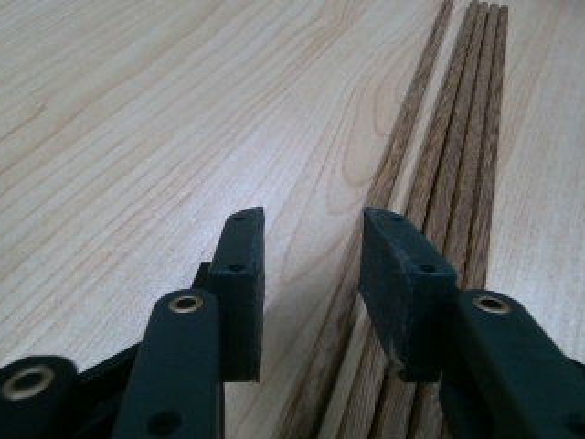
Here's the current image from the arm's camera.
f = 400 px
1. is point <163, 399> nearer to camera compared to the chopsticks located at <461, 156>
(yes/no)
yes
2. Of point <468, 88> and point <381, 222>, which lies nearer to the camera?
That would be point <381, 222>.
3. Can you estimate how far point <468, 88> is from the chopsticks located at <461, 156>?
Somewhere around 4.3 centimetres.
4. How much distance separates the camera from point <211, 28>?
Point <211, 28> sits about 19.9 centimetres away.
